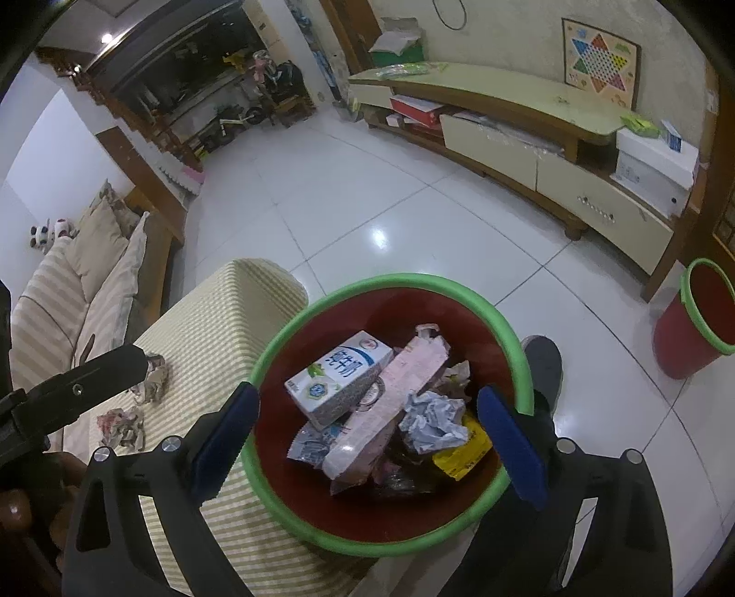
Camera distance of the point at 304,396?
~0.9 feet

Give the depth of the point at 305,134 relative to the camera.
~6.6 feet

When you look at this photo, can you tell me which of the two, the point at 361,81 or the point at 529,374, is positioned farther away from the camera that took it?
the point at 361,81

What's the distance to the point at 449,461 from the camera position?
~0.7 feet

